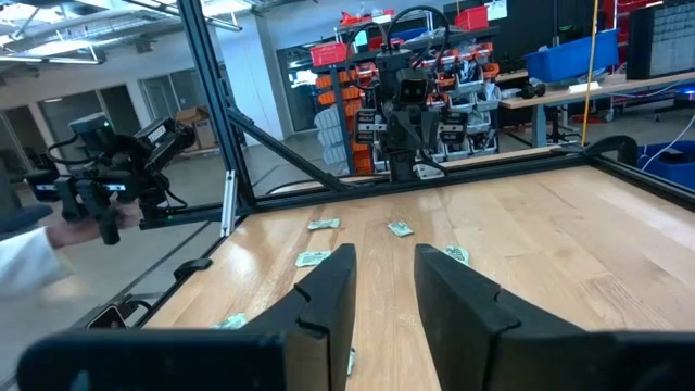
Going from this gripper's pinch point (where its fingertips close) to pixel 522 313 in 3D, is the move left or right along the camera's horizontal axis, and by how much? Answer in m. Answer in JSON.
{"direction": "right", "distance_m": 0.021}

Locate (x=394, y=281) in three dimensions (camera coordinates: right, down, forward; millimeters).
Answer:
(56, 104, 434)

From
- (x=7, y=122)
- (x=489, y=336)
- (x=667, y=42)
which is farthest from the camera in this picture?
(x=7, y=122)

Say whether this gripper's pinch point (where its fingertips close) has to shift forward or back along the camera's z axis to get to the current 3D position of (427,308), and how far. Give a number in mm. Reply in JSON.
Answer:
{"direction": "back", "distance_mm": 18}

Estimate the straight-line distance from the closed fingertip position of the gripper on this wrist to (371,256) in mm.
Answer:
400

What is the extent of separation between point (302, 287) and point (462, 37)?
2.213m

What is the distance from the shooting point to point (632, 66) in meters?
2.004

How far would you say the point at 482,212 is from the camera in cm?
57.6

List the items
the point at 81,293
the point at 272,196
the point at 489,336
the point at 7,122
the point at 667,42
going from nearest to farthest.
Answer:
the point at 489,336 < the point at 272,196 < the point at 667,42 < the point at 81,293 < the point at 7,122

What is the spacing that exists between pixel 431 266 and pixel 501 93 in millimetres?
2255

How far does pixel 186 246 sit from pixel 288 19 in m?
3.532

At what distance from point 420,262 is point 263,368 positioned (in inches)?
2.65

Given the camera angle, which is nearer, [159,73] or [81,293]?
[81,293]

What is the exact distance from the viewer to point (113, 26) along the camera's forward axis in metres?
4.668

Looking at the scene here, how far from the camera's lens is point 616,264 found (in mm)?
386

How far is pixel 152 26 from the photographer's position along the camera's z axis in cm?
476.0

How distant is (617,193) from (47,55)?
635.3 centimetres

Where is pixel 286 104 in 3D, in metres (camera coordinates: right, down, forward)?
(-0.928, -1.364, 5.185)

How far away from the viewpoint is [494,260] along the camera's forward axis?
17.30 inches

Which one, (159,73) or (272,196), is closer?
(272,196)

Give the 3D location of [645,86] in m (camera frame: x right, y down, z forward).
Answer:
(1.588, -0.596, 1.872)

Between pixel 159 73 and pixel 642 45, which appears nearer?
pixel 642 45

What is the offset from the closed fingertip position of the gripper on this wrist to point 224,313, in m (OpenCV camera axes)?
(-0.167, 0.126, 0.330)

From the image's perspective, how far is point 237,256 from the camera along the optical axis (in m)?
0.589

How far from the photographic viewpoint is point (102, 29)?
15.329 feet

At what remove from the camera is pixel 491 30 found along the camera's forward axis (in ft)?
6.520

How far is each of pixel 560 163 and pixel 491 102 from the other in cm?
145.7
